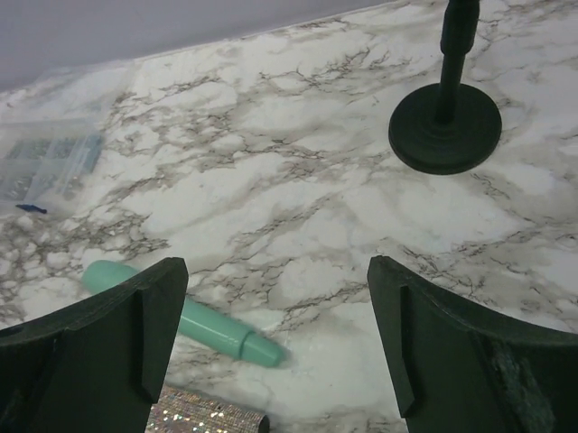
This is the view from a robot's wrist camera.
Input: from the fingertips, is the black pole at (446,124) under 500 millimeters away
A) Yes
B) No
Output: A
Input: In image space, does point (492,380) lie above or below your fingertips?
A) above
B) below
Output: B
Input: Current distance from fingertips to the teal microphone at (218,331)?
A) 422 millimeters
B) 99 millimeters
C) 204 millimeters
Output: C
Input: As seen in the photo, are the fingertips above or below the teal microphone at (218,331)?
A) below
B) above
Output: B
